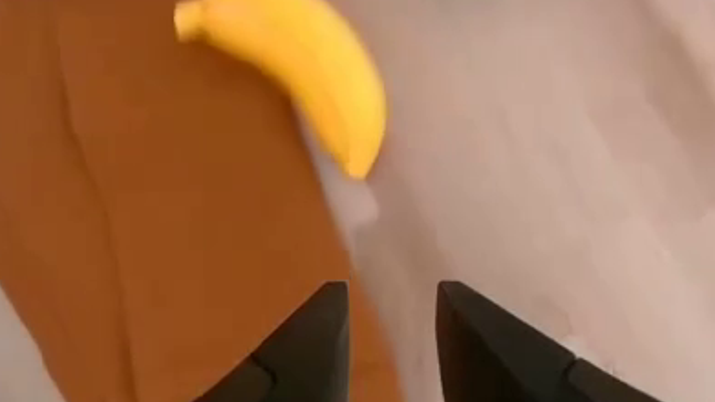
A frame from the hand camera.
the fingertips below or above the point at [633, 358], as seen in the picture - above
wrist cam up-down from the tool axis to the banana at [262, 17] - up: 43 mm
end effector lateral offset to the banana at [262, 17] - left: 43 mm
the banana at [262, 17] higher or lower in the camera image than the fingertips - higher
